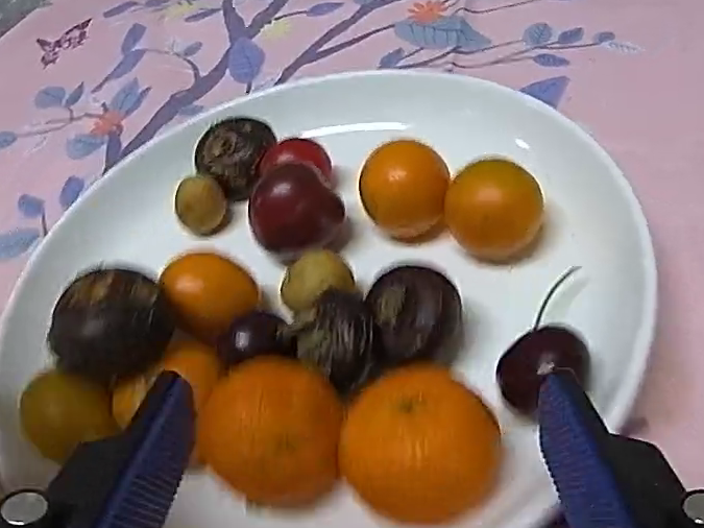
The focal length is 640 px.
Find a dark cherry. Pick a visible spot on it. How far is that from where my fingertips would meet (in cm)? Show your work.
Where the fingertips would meet: at (373, 395), depth: about 12.9 cm
Dark cherry: at (541, 352), depth: about 18.1 cm
Forward = object depth - fingertip depth = 18.1 - 12.9 = 5.2 cm
Right of the fingertips: about 5.0 cm
Down from the fingertips: about 0.3 cm
Distance = sqrt(forward^2 + right^2 + down^2) = sqrt(5.2^2 + 5.0^2 + 0.3^2) = 7.2 cm
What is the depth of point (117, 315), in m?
0.189
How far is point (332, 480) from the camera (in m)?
0.178
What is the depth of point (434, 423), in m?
0.160
